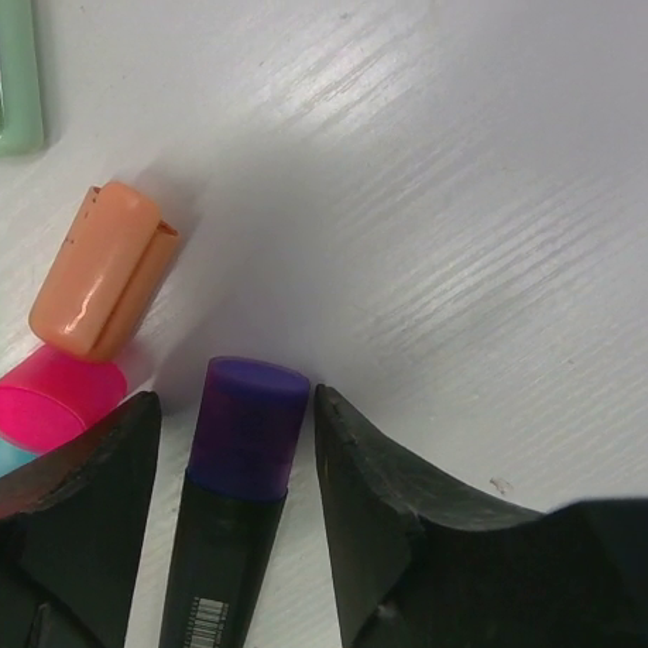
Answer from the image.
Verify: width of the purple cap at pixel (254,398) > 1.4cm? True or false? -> True
